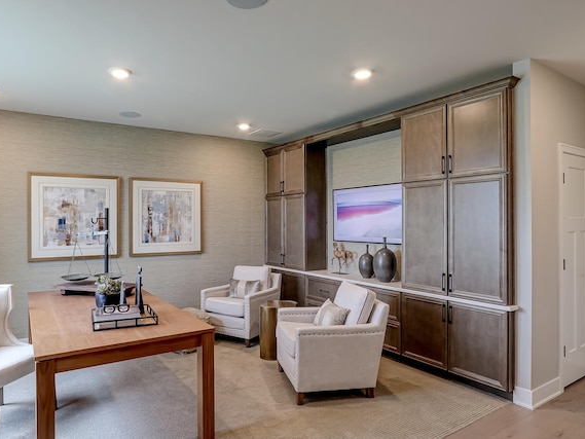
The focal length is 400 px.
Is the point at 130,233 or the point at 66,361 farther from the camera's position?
the point at 130,233

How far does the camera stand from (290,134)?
5.69m

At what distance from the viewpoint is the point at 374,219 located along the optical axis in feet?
15.4

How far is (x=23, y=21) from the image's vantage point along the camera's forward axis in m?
2.41

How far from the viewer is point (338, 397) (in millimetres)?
3216

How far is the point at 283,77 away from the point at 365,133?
156 cm

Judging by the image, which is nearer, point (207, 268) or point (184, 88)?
point (184, 88)

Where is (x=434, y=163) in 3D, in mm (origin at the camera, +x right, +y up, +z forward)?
(1277, 500, 3625)

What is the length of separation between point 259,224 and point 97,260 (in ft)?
7.55

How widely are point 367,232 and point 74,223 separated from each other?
3478 millimetres

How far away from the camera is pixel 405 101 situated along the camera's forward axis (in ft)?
13.5

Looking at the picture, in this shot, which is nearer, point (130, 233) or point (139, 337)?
point (139, 337)

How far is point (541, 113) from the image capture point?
317 cm

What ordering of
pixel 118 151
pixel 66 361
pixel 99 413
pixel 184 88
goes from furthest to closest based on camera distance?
pixel 118 151, pixel 184 88, pixel 99 413, pixel 66 361

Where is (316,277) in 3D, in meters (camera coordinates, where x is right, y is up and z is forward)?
(0.29, -0.72, 4.97)

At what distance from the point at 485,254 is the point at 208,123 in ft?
11.5

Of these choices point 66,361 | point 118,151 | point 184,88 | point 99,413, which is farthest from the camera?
point 118,151

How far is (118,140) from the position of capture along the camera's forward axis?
4.96 meters

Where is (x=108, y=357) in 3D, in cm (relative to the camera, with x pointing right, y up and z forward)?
(-99, -74, 213)

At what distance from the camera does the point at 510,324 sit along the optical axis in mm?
3121

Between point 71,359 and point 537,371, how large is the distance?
3260 millimetres

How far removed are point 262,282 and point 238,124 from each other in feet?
6.63

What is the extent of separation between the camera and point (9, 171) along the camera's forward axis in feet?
14.2
